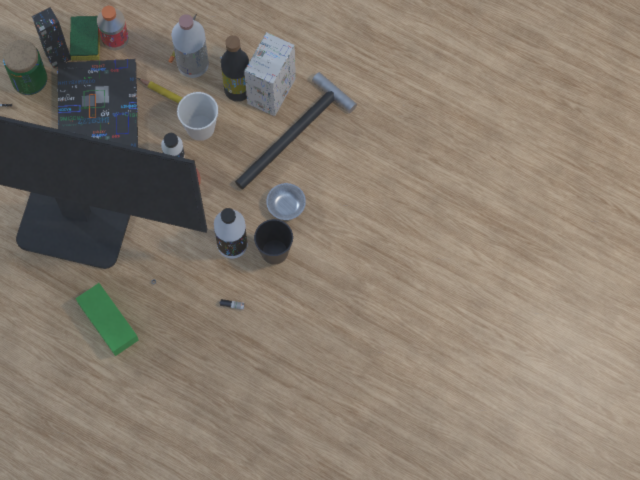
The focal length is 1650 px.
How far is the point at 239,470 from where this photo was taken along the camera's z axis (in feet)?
10.90

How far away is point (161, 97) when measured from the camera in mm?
3595

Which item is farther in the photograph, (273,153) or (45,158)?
(273,153)

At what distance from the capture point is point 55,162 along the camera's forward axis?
315.8cm

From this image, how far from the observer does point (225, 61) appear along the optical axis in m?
3.45

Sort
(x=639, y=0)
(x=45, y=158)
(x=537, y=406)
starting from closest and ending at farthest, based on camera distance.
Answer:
1. (x=45, y=158)
2. (x=537, y=406)
3. (x=639, y=0)

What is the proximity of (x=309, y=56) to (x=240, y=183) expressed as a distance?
34.3 cm

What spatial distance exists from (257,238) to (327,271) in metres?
0.17

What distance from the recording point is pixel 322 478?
130.60 inches

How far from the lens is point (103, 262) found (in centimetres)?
345.8

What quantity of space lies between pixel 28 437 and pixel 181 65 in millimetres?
859

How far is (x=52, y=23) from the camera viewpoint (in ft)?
11.33

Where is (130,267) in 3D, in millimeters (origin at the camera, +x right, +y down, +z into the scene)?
(-398, 58, 3465)

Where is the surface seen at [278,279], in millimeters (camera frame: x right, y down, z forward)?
(-87, 83, 3457)

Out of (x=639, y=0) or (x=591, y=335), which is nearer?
(x=591, y=335)

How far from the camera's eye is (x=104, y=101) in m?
3.57

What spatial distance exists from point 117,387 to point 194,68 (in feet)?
2.34
